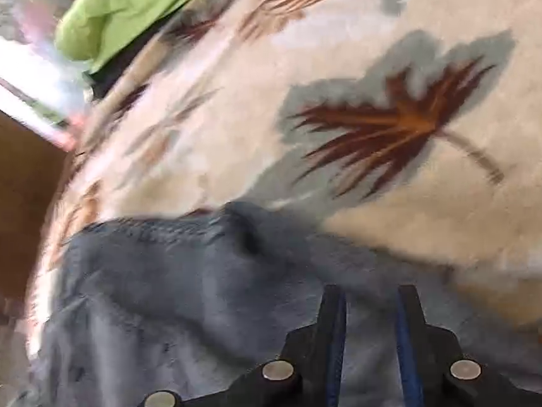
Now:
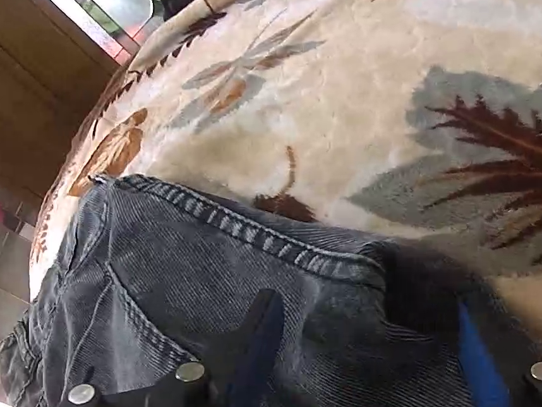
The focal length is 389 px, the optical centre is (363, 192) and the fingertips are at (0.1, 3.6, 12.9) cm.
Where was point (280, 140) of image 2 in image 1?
[195, 173]
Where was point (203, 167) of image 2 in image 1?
[144, 210]
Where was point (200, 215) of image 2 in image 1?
[138, 235]
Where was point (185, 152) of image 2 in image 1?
[130, 203]
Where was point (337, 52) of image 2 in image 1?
[228, 93]
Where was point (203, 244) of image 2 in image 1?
[144, 253]
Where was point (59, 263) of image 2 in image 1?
[48, 314]
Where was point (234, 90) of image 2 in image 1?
[160, 146]
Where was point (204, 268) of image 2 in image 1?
[144, 267]
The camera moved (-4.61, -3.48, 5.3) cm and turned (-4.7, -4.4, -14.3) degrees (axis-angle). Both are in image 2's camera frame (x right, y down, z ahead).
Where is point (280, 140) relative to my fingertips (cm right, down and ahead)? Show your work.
Same point in image 1: (195, 173)
Lens distortion: too large to triangulate
Estimated depth ≈ 22.4 cm
Right of the camera = (x - centre x) × depth / focal length = (280 - 363) × 22.4 / 389 = -4.8 cm
Down from the camera = (y - centre y) × depth / focal length = (140 - 192) × 22.4 / 389 = -3.0 cm
Offset = (right, down, depth) - fingertips = (-4.8, -3.0, 22.4) - (0.1, 3.6, 12.9) = (-4.9, -6.6, 9.5) cm
Between the fingers? no
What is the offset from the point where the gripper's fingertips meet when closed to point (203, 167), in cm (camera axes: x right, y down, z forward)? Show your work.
Same point in image 1: (144, 210)
Lens distortion: too large to triangulate
Estimated depth ≈ 23.4 cm
Right of the camera ≈ -10.3 cm
Down from the camera ≈ -1.6 cm
Offset = (right, down, depth) - fingertips = (-10.3, -1.6, 23.4) - (0.1, 3.6, 12.9) = (-10.4, -5.2, 10.5) cm
Between the fingers? no
